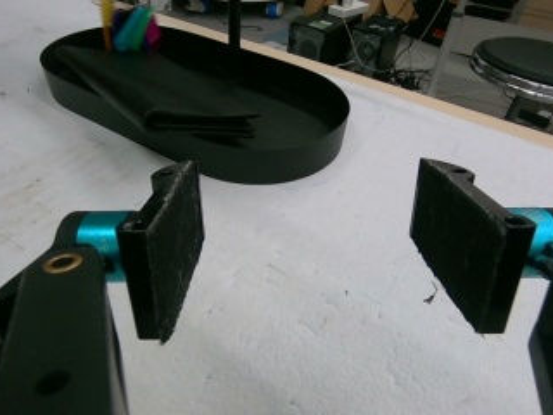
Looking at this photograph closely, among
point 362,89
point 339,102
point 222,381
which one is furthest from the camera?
point 362,89

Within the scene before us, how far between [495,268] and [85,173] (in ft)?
0.858

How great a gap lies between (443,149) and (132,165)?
255 millimetres

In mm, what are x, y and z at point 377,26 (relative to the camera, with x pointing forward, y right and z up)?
(1634, 443, 791)

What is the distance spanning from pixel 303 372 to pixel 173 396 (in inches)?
2.25

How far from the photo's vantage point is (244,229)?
0.235 m

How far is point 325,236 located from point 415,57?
7.706ft

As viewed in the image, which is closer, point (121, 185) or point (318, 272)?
point (318, 272)

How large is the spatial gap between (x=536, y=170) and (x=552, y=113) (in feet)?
6.020

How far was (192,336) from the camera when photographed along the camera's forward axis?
0.179m

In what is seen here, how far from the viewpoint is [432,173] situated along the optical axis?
0.325 feet

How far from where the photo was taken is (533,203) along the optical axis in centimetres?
27.7

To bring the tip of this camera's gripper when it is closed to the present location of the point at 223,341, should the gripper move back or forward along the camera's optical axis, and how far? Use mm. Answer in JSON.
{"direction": "forward", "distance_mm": 66}

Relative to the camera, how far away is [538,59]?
2.906 feet

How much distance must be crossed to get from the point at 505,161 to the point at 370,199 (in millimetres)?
142

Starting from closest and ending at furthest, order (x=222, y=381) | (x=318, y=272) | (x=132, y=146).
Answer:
1. (x=222, y=381)
2. (x=318, y=272)
3. (x=132, y=146)

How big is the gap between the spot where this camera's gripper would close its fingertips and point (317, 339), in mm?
92

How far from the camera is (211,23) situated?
2.438 m

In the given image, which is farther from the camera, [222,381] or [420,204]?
[222,381]

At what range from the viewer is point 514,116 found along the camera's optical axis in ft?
3.336

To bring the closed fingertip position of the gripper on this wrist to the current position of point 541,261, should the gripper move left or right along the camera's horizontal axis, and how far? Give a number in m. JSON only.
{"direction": "right", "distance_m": 0.046}

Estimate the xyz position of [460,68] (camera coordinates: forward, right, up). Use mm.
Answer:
(2065, 1021, 772)

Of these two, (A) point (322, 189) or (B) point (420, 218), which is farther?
(A) point (322, 189)

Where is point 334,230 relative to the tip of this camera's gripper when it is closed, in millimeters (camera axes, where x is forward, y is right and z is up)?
(127, 28, -8)

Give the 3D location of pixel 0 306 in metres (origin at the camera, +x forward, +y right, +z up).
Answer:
(0.069, -0.051, -0.018)

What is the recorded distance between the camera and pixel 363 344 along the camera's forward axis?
0.182 m

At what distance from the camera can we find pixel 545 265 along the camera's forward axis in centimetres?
7.7
